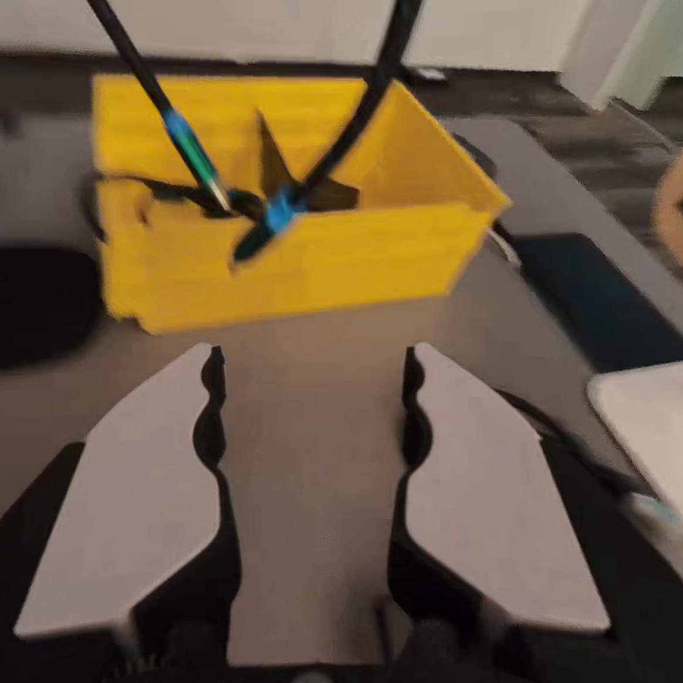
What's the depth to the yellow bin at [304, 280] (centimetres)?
That's 36.9 centimetres.
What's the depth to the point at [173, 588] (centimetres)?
That's 6.3 centimetres.
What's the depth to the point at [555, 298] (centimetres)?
That's 46.5 centimetres.
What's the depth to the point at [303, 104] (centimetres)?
That's 47.3 centimetres.
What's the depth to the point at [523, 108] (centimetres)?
That's 287.1 centimetres.
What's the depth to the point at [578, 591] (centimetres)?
That's 6.4 centimetres.
